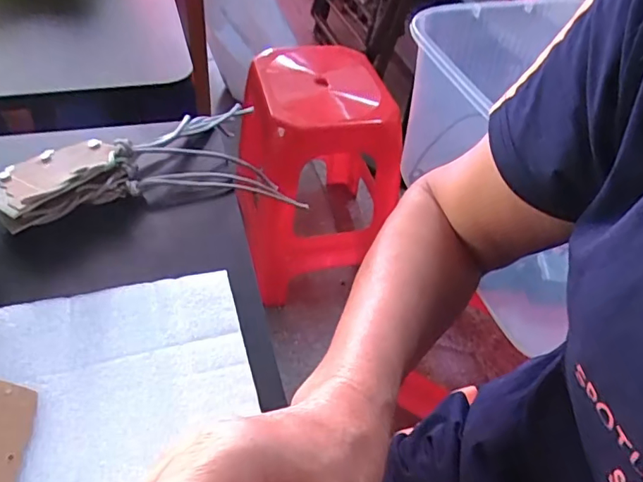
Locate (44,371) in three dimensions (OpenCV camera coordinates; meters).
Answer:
(-0.146, 0.069, 0.270)

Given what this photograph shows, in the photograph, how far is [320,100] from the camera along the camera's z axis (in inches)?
43.26

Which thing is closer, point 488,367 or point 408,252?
point 408,252

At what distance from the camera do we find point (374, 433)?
0.208m

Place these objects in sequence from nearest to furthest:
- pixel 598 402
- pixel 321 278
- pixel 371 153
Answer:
1. pixel 598 402
2. pixel 371 153
3. pixel 321 278

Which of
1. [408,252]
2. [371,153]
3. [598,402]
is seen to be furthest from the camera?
[371,153]

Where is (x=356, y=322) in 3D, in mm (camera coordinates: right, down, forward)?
(19, 45, 283)

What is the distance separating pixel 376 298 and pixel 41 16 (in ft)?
2.417

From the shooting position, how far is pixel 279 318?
1229mm

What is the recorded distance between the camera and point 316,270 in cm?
123.8

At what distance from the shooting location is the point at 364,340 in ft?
0.842

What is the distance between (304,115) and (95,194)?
0.770 metres

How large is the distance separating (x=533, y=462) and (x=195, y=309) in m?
0.245

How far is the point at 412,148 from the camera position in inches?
30.49

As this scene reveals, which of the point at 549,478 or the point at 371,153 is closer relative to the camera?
the point at 549,478

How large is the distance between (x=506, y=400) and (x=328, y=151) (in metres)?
0.708

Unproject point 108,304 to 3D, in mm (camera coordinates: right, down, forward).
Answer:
(-126, 38, 303)

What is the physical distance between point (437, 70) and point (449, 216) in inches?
16.99

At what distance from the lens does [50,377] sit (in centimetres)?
26.7

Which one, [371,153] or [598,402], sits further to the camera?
[371,153]

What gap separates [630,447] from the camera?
0.750 feet

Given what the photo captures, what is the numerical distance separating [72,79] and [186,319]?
0.833 m

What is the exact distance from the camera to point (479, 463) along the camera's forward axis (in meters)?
0.367
